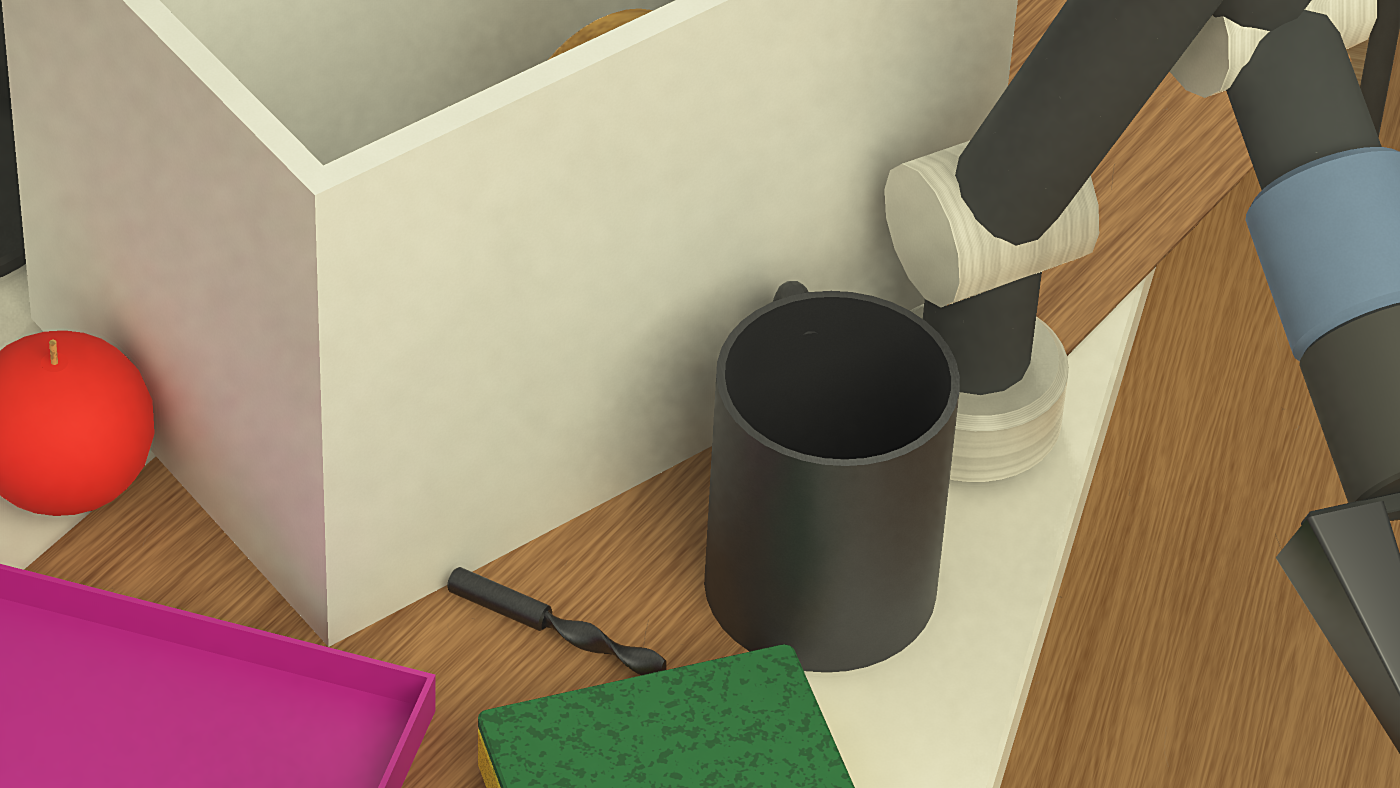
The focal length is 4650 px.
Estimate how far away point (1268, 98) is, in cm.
149.5
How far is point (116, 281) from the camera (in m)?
1.660
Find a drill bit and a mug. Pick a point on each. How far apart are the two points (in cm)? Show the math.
Drill bit: at (545, 618), depth ≈ 164.4 cm
Mug: at (825, 520), depth ≈ 158.5 cm
Gap in the image plane ≈ 10.4 cm
Depth gap = 164.4 - 158.5 = 5.9 cm
Total distance = √(gap in the image plane² + depth gap²) = √(10.4² + 5.9²) = 12.0 cm
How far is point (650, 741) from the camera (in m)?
1.581
